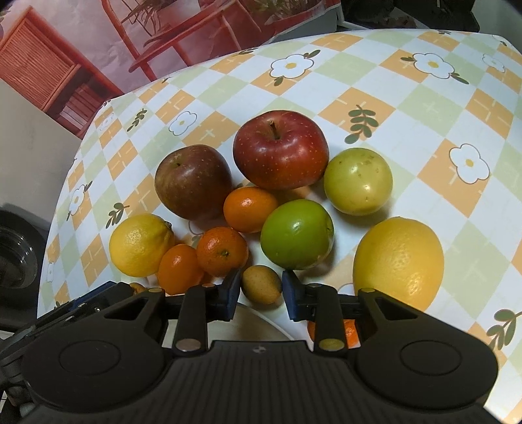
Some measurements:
- how wide the green fruit at pixel x=298, y=231 is? (Unit: inches)
- 1.8 inches
- How broad is the red apple at pixel x=280, y=149? (Unit: inches)
- 2.6 inches
- As seen in the photo, which lies farther from the camera: the red apple at pixel x=280, y=149 or the big lemon at pixel x=399, y=256?
- The red apple
- Tell me how far into the scene the darker apple at pixel x=192, y=181 sits, measured from the camera. (Unit: inches)
- 6.8 inches
- Camera-to-green fruit at pixel x=298, y=231 range? (Unit: inches)
- 5.6 inches
